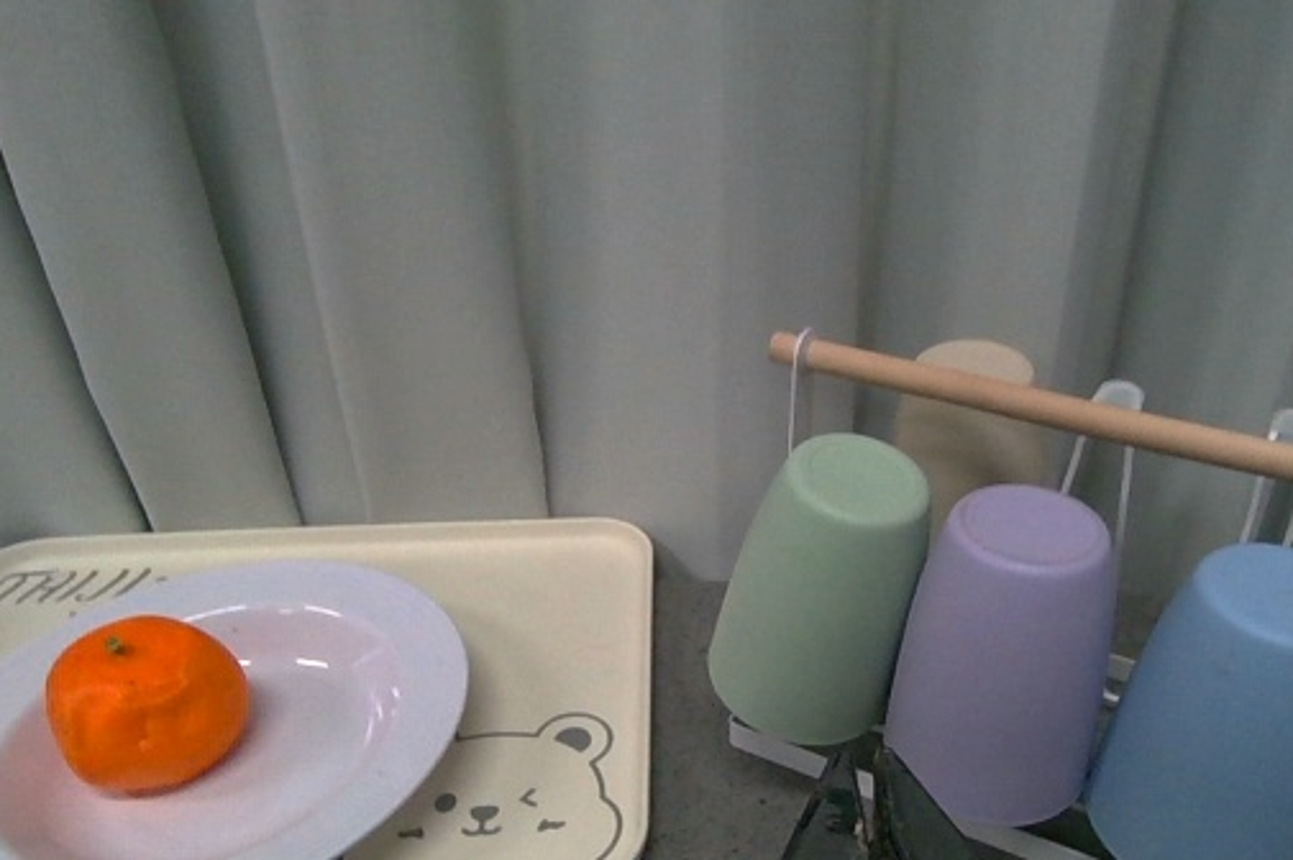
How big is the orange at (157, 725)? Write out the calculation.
True size ~ 7.4 cm
Edges: (116, 623), (181, 785)
Size in pixels = sqrt((181 - 116)**2 + (785 - 623)**2) = 175 px
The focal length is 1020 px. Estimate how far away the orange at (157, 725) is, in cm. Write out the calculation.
Depth = focal length * true size / size in pixels = 1020 * 7.4 / 175 = 43.1 cm
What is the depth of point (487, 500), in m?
0.595
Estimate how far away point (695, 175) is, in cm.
46.7
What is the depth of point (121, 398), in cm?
52.1
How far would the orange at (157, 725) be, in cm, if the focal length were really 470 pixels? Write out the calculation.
Depth = focal length * true size / size in pixels = 470 * 7.4 / 175 = 19.9 cm
